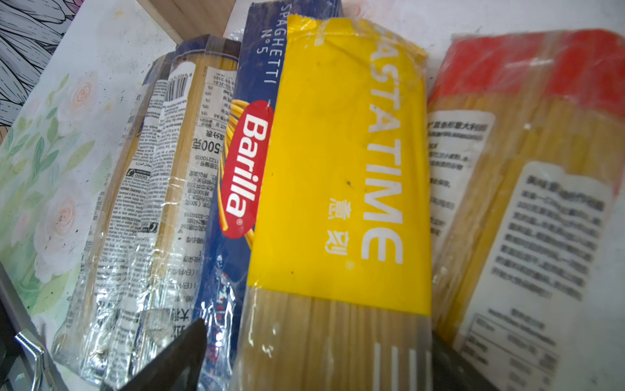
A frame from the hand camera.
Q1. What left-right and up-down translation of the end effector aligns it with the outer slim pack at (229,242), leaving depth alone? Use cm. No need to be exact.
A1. left: 4, up: 2

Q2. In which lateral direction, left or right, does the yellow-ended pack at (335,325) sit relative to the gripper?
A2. right

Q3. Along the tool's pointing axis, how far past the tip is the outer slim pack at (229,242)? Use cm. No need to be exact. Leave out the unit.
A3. 4

